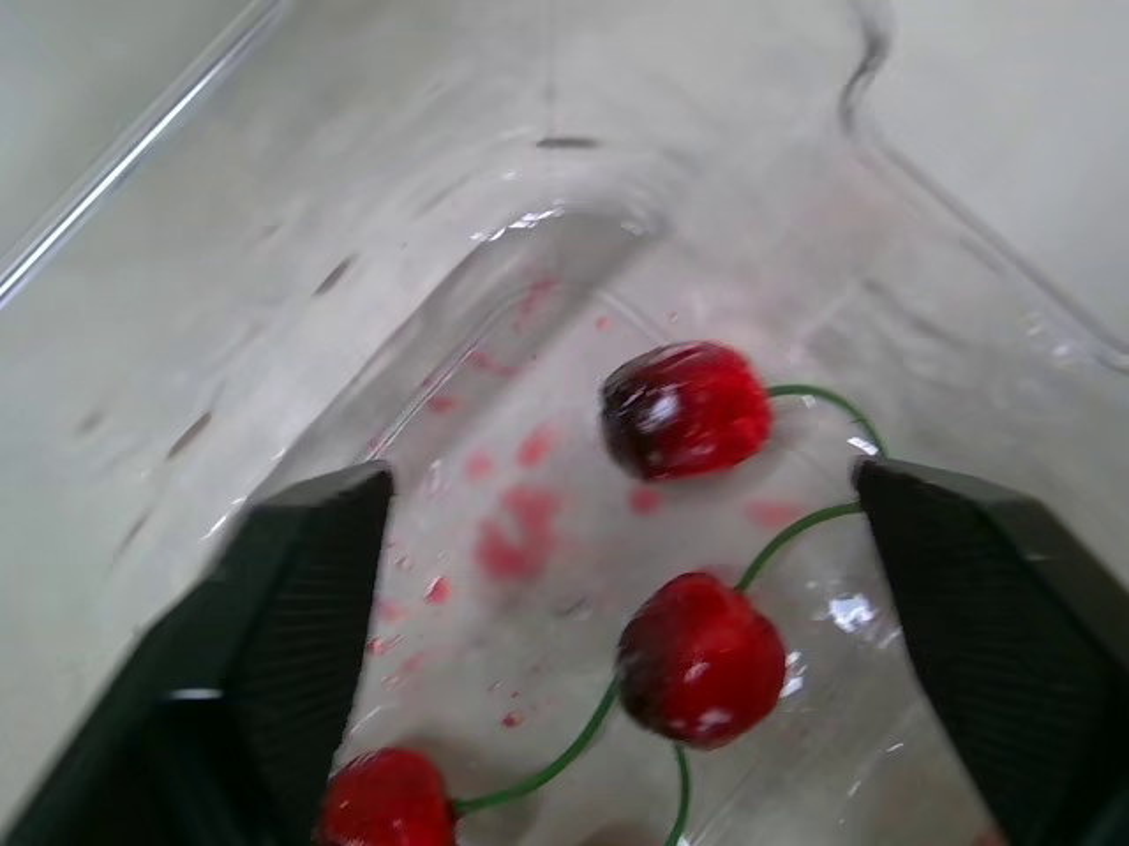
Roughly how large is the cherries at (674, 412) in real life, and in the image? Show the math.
Real size ≈ 3.2 cm
Endpoints: (602, 431), (766, 390)
Apparent size = √((766 − 602)² + (431 − 390)²) = 169 px
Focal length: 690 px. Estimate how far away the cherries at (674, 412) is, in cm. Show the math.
Distance from the camera = focal length × real size / apparent size = 690 × 3.2 / 169 = 13.1 cm
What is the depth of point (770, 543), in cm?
13.7
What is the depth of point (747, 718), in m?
0.119
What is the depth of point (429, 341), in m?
0.142
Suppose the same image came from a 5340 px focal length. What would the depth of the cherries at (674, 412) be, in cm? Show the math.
Distance from the camera = focal length × real size / apparent size = 5340 × 3.2 / 169 = 101.1 cm
